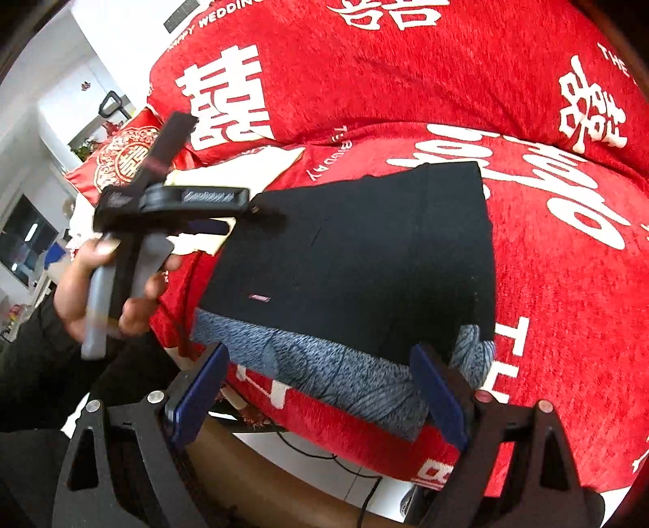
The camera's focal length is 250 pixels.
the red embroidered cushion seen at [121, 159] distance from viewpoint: 53.5 cm
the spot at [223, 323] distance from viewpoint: 20.0 cm
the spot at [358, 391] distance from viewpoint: 13.0 cm
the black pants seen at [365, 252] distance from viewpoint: 17.1 cm
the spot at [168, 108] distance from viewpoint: 61.6 cm
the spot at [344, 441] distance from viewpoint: 19.4 cm
